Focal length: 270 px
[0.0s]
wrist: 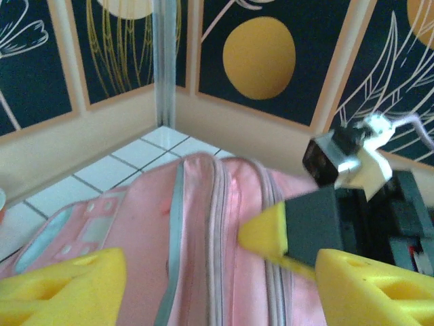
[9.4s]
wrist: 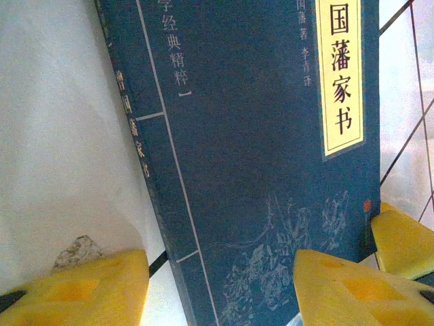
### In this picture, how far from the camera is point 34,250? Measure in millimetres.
I'd estimate 74 mm.

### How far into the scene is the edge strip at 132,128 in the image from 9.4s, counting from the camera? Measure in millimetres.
The depth is 80 mm.

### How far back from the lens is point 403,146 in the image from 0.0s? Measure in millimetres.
The camera is 533 mm from point 403,146 in the image from 0.0s.

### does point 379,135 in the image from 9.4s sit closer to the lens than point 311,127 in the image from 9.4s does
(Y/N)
N

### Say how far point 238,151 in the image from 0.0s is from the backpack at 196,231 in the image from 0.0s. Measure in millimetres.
Around 561 mm, point to point.

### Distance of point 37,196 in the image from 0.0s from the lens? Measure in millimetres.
506 mm from the camera.

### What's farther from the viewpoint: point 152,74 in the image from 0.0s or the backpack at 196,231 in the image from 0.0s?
Probably point 152,74 in the image from 0.0s.

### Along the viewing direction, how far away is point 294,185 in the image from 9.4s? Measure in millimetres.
Looks like 122 mm.

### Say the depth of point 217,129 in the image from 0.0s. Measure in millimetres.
About 749 mm from the camera.

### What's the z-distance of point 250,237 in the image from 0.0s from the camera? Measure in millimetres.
Roughly 178 mm.

